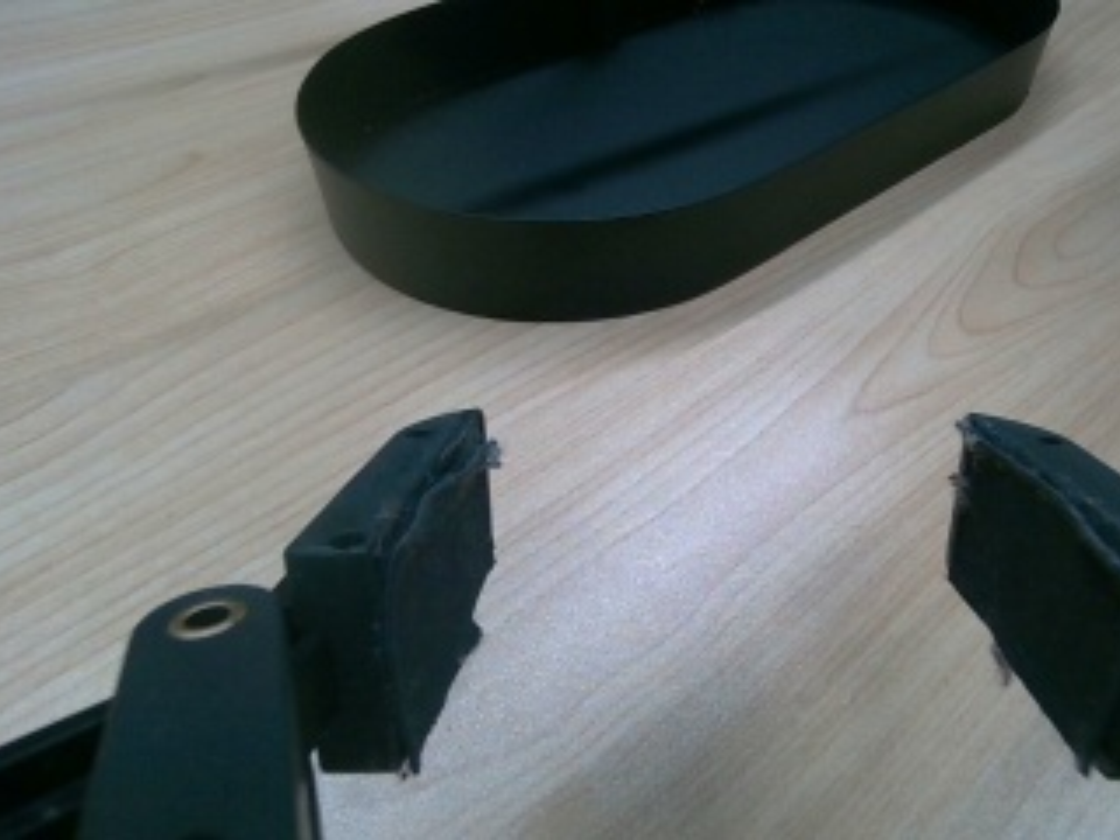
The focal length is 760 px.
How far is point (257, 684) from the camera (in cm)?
5.8
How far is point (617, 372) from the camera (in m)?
0.188
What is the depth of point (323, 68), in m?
0.229
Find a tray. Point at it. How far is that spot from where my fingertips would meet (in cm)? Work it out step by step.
Where the fingertips would meet: at (716, 470), depth: about 11.4 cm
Tray: at (582, 152), depth: about 25.6 cm
Forward = object depth - fingertip depth = 25.6 - 11.4 = 14.2 cm
Right of the fingertips: about -3.3 cm
Down from the fingertips: about -9.8 cm
Total distance = sqrt(forward^2 + right^2 + down^2) = sqrt(14.2^2 + (-3.3)^2 + (-9.8)^2) = 17.6 cm
